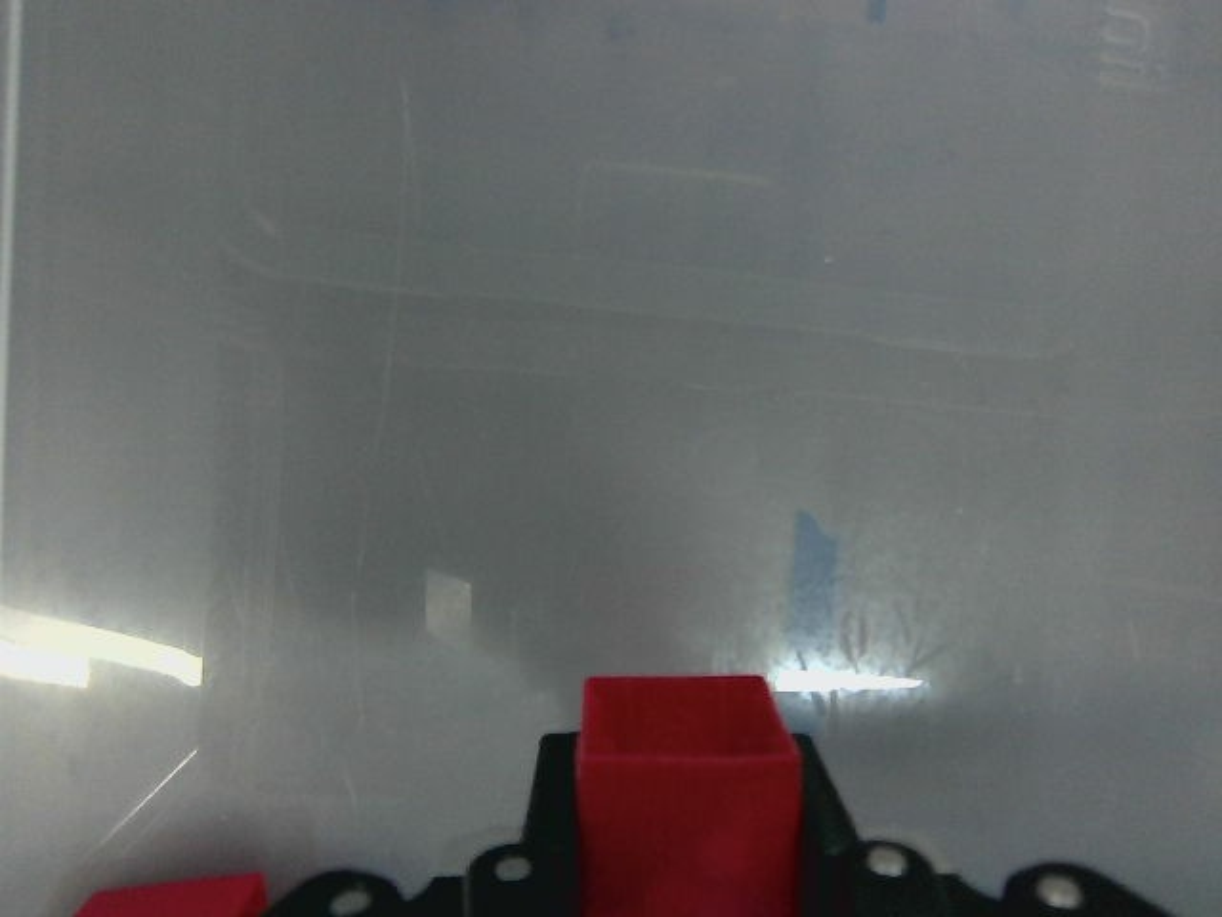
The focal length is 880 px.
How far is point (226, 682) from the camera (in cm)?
19.1
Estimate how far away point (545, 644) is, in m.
0.195
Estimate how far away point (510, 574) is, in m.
0.194
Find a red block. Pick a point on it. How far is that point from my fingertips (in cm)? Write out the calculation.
Where the fingertips would meet: at (684, 779), depth ≈ 16.0 cm
Red block: at (690, 763), depth ≈ 12.6 cm
Forward = object depth - fingertip depth = 12.6 - 16.0 = -3.4 cm
Right of the fingertips ≈ -0.2 cm
Down from the fingertips ≈ -1.5 cm
Straight-line distance = √(forward² + right² + down²) = √((-3.4)² + (-0.2)² + (-1.5)²) = 3.7 cm
